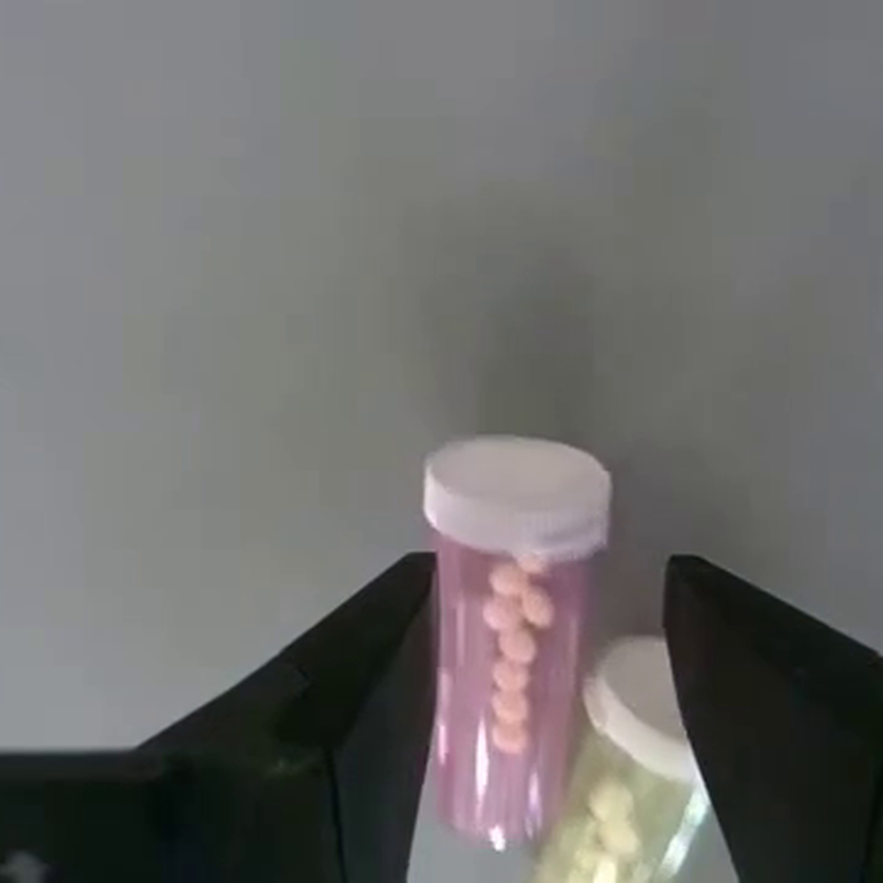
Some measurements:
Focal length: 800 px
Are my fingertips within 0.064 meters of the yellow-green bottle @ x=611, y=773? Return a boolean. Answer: true
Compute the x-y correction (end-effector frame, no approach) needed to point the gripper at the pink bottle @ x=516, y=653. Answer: 0.005 meters to the left, 0.013 meters down
